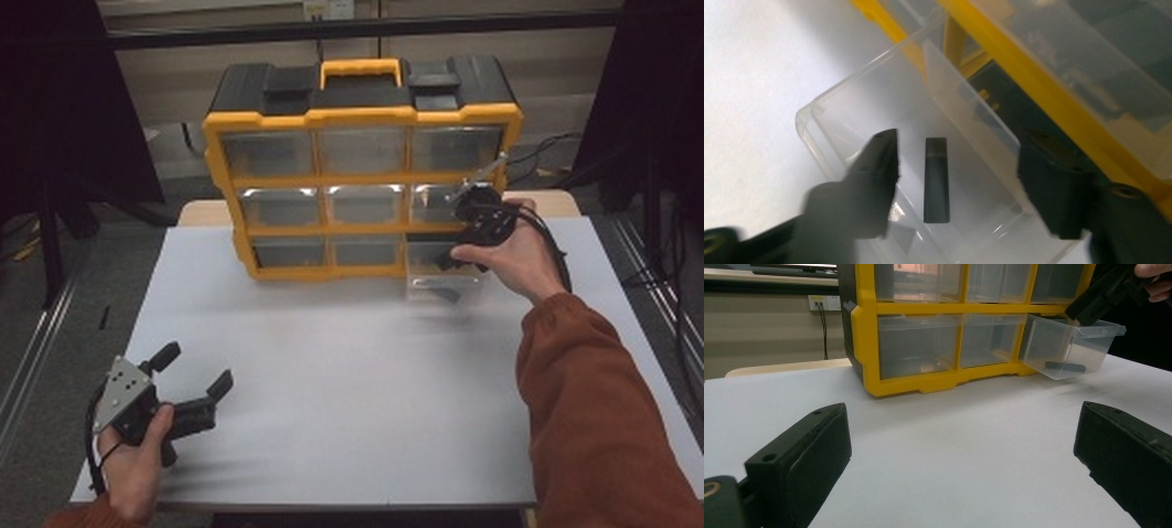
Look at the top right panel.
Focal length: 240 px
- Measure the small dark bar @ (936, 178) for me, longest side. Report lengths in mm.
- 60 mm
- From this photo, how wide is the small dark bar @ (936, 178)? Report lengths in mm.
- 17 mm
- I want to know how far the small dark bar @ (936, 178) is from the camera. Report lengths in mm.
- 172 mm
